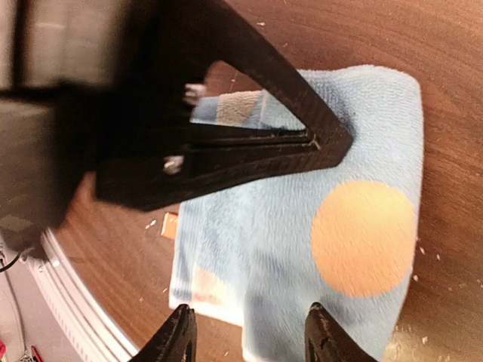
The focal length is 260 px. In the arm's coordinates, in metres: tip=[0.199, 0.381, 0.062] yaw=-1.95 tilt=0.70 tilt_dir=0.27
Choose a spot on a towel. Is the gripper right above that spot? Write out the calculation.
Towel: at (267, 248)
Where the gripper would land: (270, 300)
Offset right in the picture ≈ -0.001 m
Offset up in the picture ≈ 0.025 m
Picture right, in the arm's axes = (cos(yaw), sin(yaw)) = (cos(-1.95), sin(-1.95)) = (-0.370, -0.929)
Picture up, in the arm's axes = (-sin(yaw), cos(yaw)) = (0.929, -0.370)
Move = offset right × picture right + offset up × picture up = -0.001 × (-0.370, -0.929) + 0.025 × (0.929, -0.370) = (0.024, -0.008) m
Target = tip + move = (0.199, 0.381) + (0.024, -0.008) = (0.223, 0.373) m
Distance to move = √(0.024² + (-0.008)²) = 0.025 m
Lined up (within 0.02 m)? 0.025 ≥ 0.02, so no
